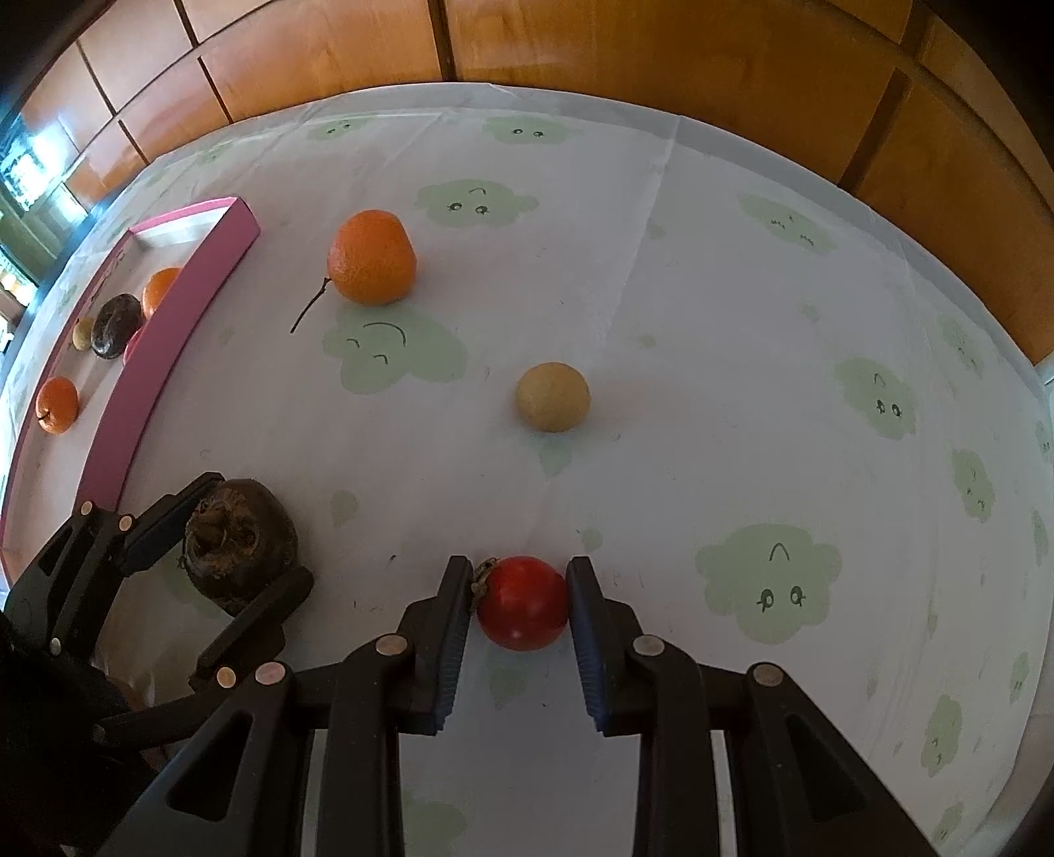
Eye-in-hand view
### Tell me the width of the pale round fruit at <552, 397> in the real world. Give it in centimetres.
approx. 2.6 cm

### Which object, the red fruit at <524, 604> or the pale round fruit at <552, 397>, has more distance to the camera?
the pale round fruit

